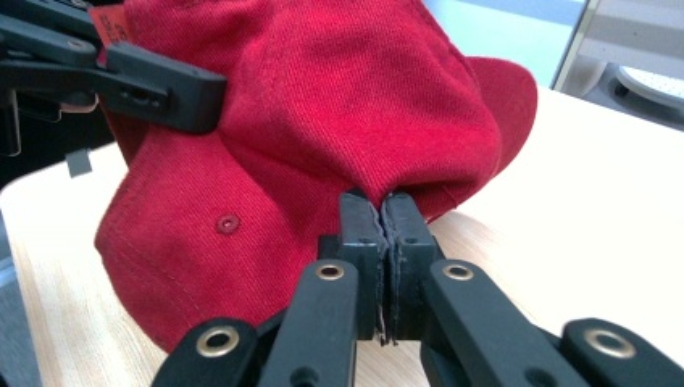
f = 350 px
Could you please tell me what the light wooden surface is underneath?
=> The light wooden surface is under the red cap and the black grippers.
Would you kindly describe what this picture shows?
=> Two black robotic grippers are at a red fabric cap above a light wood-grain table.
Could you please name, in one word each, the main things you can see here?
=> Cap, grippers, table
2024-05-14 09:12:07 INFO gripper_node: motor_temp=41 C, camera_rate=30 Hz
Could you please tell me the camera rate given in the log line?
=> 30 Hz
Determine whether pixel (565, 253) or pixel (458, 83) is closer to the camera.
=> pixel (458, 83)
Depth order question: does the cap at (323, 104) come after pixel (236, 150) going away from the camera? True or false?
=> false
